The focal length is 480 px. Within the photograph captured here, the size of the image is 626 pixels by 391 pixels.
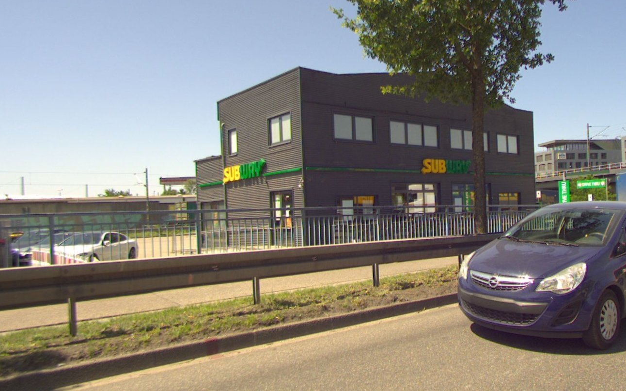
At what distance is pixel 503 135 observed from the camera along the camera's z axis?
90.7 ft

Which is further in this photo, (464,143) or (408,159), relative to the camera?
(464,143)

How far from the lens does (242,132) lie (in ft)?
76.4

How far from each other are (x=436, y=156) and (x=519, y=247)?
1922cm

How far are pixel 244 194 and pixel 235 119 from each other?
3596mm

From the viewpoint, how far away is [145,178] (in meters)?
59.0

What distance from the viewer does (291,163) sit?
1993 cm

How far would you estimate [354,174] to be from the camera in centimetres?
2072

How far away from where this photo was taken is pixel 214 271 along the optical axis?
5.47m

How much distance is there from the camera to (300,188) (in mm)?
19504

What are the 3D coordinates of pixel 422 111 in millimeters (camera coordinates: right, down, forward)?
(5408, -3996, 23383)

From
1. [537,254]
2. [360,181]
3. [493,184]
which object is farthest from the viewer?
[493,184]

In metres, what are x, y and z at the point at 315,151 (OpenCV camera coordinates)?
(0.11, -1.69, 19.59)

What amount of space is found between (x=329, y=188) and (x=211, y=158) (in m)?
8.65

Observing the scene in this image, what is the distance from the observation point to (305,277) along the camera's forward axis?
8.94 metres

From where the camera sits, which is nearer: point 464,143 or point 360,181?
point 360,181

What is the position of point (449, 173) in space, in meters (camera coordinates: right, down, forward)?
(7.11, -1.11, 24.42)

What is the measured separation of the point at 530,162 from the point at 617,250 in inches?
1050

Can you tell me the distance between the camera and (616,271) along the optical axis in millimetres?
4607

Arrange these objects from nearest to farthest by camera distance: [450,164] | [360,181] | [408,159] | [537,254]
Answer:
[537,254], [360,181], [408,159], [450,164]

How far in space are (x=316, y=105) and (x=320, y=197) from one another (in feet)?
11.8

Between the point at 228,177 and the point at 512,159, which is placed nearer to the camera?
the point at 228,177

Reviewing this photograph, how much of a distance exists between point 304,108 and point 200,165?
987cm
